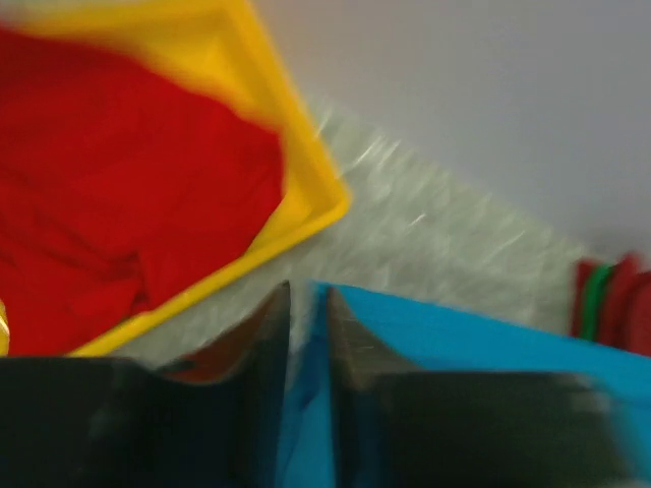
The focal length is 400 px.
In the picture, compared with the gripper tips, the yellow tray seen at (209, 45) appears higher.
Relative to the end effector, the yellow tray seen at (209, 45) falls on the left.
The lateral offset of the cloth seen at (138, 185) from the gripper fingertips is 15.7 cm left.
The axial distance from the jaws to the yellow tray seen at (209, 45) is 34.0 cm.
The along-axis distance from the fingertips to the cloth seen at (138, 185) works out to 17.6 cm.
